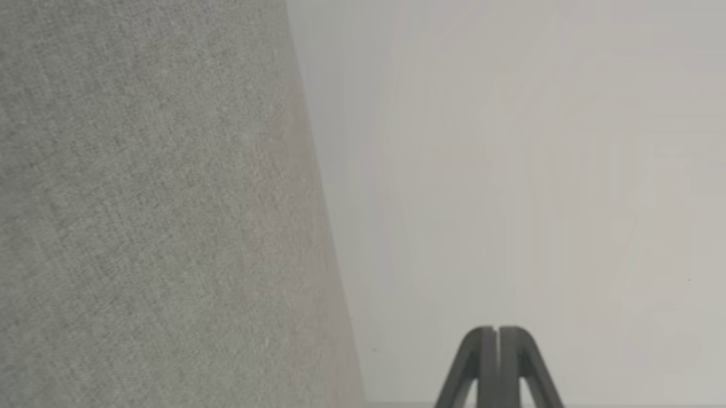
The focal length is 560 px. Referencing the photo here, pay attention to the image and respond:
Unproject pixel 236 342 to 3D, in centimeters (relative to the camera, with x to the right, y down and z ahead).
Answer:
(-5.9, 6.6, 28.3)

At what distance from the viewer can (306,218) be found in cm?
39.9

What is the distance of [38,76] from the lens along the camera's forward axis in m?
0.192

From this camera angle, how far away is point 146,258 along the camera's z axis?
0.227 metres

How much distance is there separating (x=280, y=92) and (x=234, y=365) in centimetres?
17.2

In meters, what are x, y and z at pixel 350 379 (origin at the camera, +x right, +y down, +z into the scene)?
(-0.011, 0.146, 0.471)

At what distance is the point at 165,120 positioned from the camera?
249 mm

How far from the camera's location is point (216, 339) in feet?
0.870

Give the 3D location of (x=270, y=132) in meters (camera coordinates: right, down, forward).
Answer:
(-0.050, -0.039, 0.350)

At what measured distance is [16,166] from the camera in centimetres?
18.1

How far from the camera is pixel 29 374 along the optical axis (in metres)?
0.176

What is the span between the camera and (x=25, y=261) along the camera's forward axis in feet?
0.588

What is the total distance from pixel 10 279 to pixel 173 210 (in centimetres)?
7.8

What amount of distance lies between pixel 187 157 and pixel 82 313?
0.282 feet

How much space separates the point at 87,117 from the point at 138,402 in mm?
97

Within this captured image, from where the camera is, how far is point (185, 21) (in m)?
0.271

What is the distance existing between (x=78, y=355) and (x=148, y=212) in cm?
6.0
